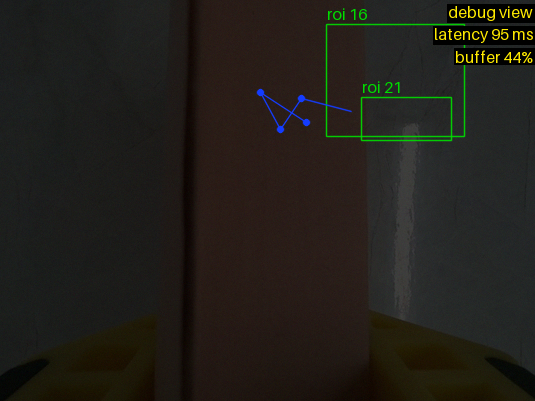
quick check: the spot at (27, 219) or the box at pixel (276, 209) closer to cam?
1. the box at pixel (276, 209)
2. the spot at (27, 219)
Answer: 1.
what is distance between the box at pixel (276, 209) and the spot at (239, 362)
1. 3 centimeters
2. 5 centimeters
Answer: 1.
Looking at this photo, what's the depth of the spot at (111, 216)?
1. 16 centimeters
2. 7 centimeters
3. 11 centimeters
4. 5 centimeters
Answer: 1.
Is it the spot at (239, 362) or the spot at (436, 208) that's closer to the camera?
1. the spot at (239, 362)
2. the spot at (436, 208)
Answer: 1.
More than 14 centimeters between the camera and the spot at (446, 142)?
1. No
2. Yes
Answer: 2.
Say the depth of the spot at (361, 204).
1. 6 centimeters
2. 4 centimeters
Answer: 1.
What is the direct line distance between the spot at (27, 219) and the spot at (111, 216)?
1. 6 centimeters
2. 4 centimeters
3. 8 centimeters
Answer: 2.
